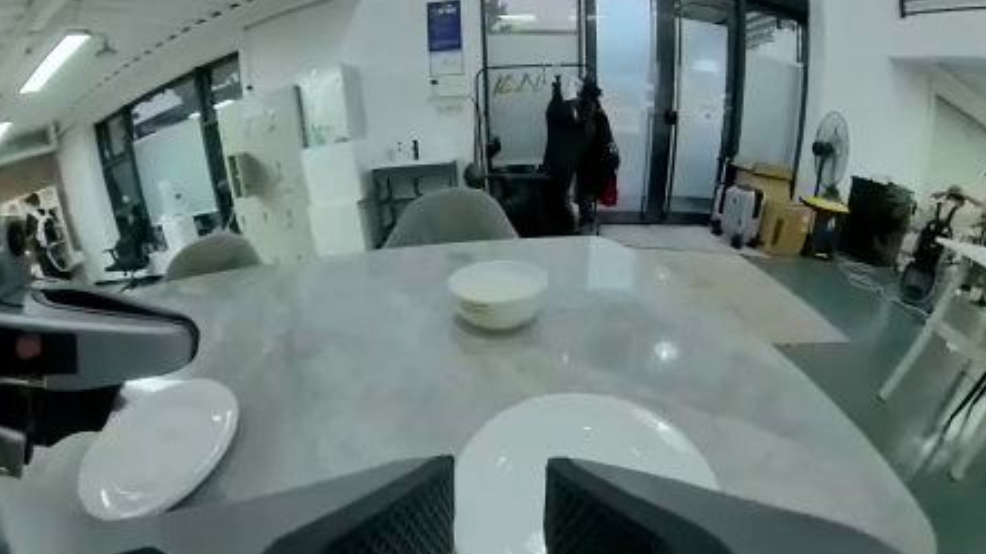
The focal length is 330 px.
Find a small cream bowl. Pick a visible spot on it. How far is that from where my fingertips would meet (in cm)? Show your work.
Where the fingertips would meet: pixel (482, 451), depth ≈ 10.7 cm
Small cream bowl: pixel (495, 294), depth ≈ 31.4 cm
Forward = object depth - fingertip depth = 31.4 - 10.7 = 20.7 cm
Right of the fingertips ≈ -0.1 cm
Down from the fingertips ≈ -5.2 cm
Total distance = √(forward² + right² + down²) = √(20.7² + (-0.1)² + (-5.2)²) = 21.3 cm
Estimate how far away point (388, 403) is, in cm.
25.3
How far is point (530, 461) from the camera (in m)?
0.194
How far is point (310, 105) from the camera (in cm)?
237.3
